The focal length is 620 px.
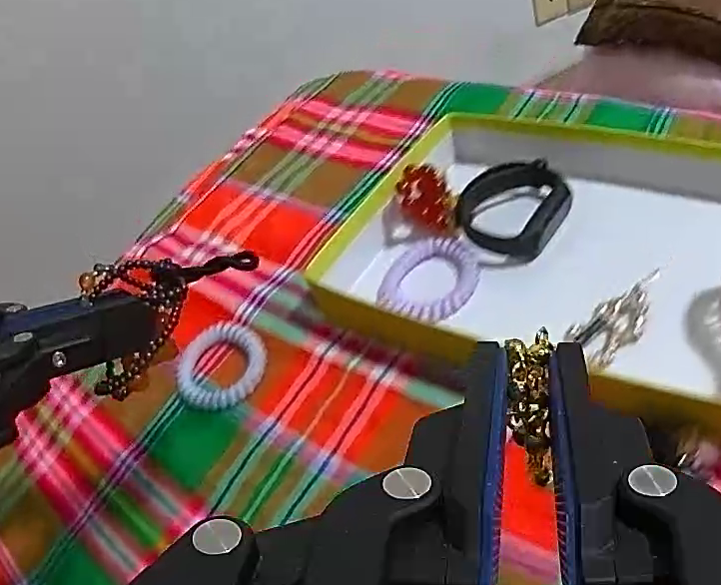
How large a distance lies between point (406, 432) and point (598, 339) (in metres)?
0.094

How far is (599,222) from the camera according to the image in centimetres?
30.7

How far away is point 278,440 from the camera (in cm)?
28.3

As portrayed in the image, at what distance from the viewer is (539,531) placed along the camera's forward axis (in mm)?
212

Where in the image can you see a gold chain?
(528, 397)

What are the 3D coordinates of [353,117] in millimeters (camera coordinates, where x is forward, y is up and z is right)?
(461, 133, -8)

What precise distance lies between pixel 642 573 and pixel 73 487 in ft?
1.034

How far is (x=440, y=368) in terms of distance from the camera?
0.918 ft

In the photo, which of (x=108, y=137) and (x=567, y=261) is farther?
(x=108, y=137)

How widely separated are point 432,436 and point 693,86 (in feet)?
1.367

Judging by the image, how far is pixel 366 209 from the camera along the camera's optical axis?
333 millimetres

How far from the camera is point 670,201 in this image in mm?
298

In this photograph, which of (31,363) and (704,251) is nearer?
(31,363)

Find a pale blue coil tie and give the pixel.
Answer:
(222, 367)

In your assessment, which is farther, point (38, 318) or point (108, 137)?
point (108, 137)

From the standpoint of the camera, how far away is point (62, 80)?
0.806 metres

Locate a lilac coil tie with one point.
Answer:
(431,273)

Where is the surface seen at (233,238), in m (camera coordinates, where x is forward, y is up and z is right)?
(0.401, 0.034, -0.085)

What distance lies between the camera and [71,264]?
968mm

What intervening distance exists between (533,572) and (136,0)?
879 mm
